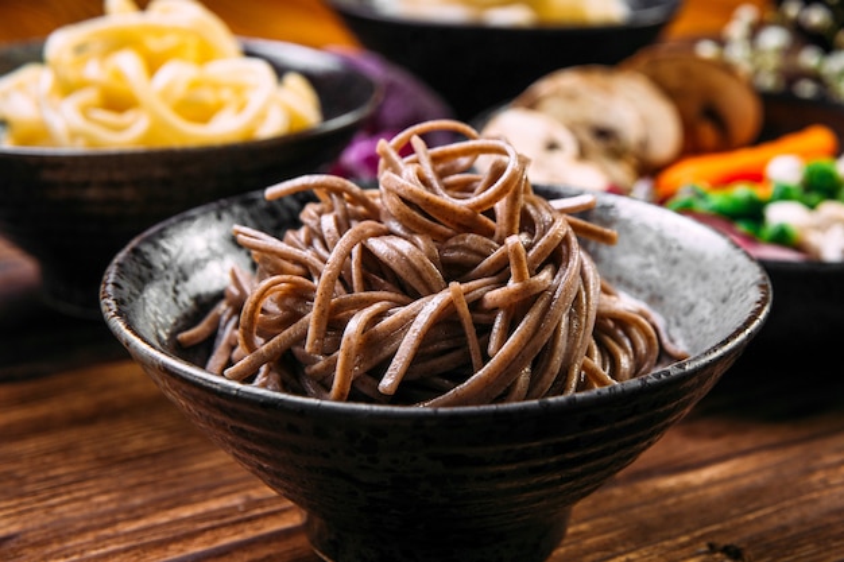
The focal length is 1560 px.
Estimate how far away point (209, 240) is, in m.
0.365
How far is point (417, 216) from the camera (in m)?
0.332
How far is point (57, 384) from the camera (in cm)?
40.6
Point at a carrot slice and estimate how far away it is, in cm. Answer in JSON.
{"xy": [744, 161], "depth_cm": 53.9}
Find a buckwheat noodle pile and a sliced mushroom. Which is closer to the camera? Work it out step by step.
Buckwheat noodle pile: at (429, 290), depth ≈ 32.6 cm
Sliced mushroom: at (704, 97), depth ≈ 56.8 cm
Depths: 32.6 < 56.8
Answer: buckwheat noodle pile
